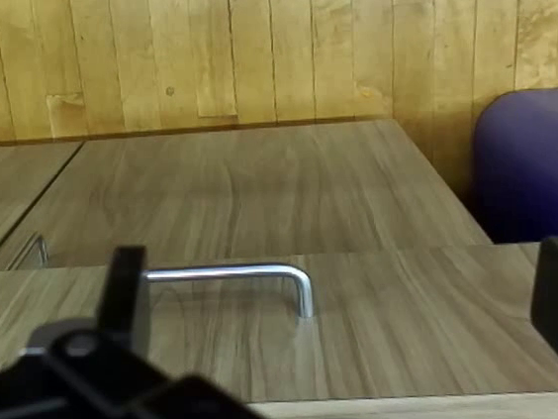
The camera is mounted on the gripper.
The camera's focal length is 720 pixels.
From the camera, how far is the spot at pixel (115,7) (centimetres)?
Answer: It's about 101.6 cm away.
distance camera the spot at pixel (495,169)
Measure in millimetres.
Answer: The camera is 955 mm from the spot at pixel (495,169).
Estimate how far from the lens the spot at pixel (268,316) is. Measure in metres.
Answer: I'd say 0.385 m.
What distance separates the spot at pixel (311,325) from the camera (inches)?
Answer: Around 14.8 in.
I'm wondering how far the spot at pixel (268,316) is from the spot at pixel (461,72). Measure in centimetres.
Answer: Around 77.9 cm.
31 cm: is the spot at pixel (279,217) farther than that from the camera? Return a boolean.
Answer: True
